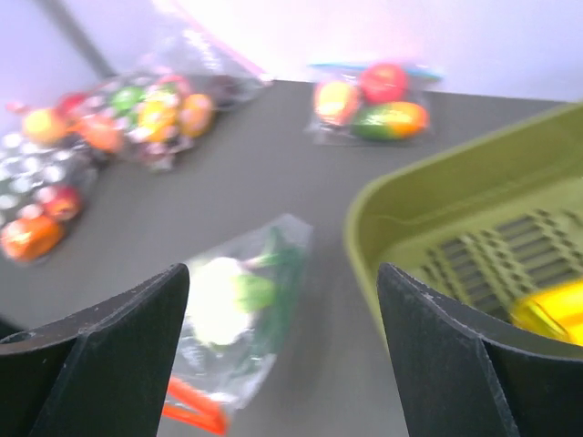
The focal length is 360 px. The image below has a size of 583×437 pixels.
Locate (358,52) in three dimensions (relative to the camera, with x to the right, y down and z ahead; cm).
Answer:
(11.6, -29.4, 61.6)

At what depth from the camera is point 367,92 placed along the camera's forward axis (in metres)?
0.58

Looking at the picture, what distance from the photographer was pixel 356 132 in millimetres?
586

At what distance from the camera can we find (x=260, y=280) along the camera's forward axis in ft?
1.50

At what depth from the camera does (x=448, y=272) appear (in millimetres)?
450

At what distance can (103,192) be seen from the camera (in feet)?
2.27

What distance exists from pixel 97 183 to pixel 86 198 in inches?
1.63

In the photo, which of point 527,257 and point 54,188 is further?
point 54,188

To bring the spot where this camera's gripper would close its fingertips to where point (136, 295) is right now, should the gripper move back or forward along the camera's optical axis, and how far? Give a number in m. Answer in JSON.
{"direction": "back", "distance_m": 0.045}

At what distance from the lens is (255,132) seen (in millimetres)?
676

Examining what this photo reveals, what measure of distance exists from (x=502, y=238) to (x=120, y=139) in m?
0.62

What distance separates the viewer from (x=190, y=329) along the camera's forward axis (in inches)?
18.01

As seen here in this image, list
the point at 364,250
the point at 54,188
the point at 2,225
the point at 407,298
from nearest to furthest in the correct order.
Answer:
the point at 407,298, the point at 364,250, the point at 2,225, the point at 54,188

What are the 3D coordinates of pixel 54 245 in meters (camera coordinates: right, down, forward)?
(-0.432, 0.043, 0.644)

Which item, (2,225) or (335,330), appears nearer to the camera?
(335,330)

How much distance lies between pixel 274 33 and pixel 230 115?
0.17 metres

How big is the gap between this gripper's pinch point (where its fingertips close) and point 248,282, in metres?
0.31

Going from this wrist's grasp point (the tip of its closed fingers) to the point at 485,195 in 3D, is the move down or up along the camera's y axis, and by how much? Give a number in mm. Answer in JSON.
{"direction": "up", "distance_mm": 53}

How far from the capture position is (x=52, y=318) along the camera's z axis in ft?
1.91

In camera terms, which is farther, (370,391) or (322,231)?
(322,231)

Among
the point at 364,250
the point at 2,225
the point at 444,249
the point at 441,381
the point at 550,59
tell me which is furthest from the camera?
the point at 2,225

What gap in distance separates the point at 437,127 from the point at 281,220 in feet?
0.98

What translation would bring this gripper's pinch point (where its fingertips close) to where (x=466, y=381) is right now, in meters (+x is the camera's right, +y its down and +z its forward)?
(0.041, 0.014, -0.074)

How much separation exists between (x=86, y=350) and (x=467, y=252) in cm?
46.9

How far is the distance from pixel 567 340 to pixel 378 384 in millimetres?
200

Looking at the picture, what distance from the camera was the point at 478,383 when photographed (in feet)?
0.23

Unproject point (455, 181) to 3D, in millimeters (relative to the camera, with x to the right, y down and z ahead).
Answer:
(187, -45, 404)
